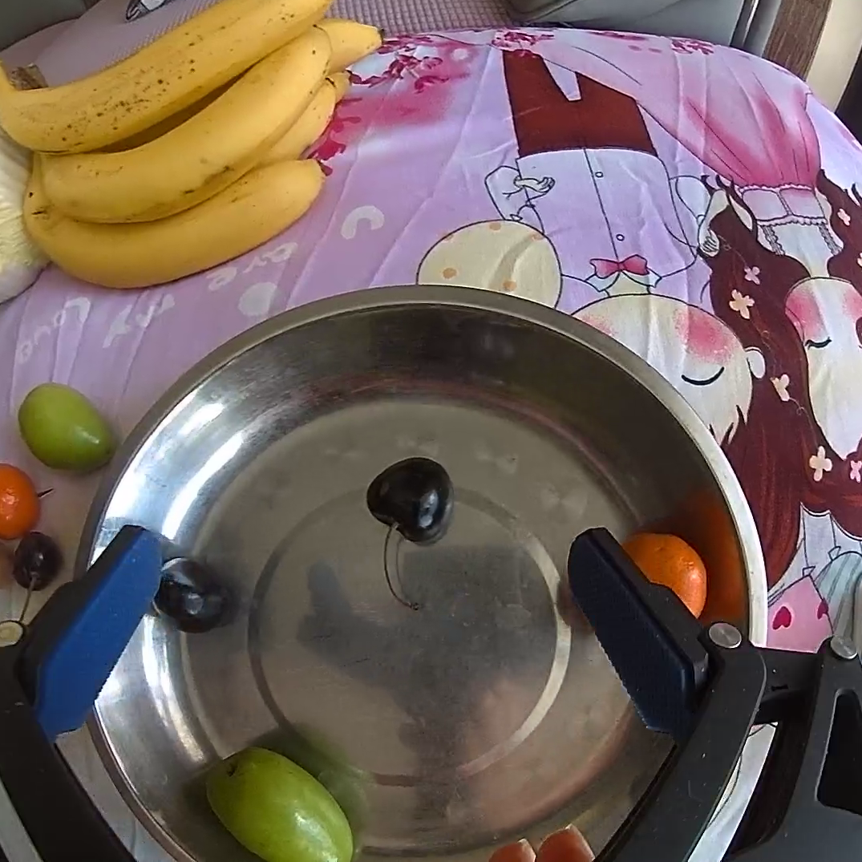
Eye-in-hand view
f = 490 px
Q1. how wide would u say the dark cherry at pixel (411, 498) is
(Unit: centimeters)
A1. approximately 2.7 cm

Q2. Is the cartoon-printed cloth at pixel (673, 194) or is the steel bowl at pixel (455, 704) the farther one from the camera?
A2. the cartoon-printed cloth

